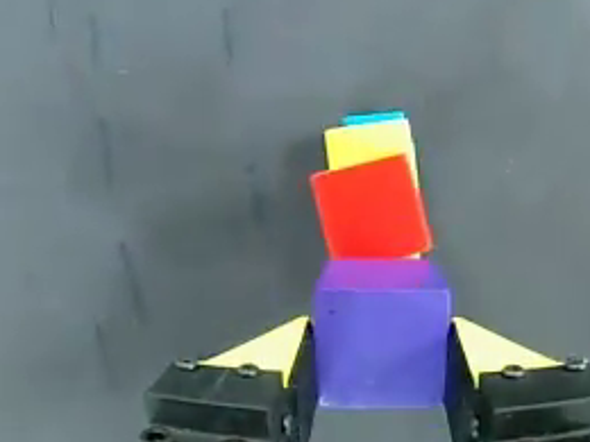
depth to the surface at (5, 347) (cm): 27.7
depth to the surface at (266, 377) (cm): 9.2
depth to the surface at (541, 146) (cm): 24.5
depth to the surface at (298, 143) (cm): 25.5
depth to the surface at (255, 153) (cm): 25.7
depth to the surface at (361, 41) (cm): 24.8
